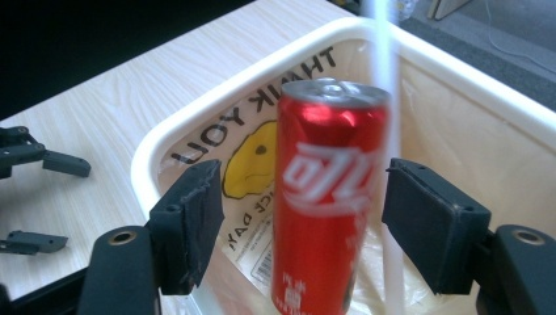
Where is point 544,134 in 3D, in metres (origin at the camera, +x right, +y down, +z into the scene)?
(0.112, -0.010, 0.119)

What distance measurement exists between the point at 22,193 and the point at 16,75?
264 millimetres

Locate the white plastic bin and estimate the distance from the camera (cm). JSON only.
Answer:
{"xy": [217, 99], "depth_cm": 14.4}

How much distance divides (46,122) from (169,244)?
39.8 centimetres

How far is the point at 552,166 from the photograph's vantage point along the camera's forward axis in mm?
121

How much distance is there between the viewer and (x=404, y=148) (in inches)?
7.47

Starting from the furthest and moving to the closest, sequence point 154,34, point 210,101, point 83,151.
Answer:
point 154,34 > point 83,151 > point 210,101

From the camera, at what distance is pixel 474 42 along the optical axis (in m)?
1.310

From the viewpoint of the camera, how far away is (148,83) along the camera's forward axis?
0.381 m

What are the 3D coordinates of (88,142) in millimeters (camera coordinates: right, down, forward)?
(-222, -18, 333)

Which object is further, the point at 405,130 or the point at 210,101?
the point at 405,130

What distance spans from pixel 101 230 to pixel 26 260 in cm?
6.7

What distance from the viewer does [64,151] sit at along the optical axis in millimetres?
328

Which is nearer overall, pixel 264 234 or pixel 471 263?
pixel 471 263

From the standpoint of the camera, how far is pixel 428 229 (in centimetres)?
7.6

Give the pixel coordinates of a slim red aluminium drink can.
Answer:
(324, 197)

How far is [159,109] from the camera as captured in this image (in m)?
0.353

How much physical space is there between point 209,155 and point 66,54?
0.494m

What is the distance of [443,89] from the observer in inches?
5.77
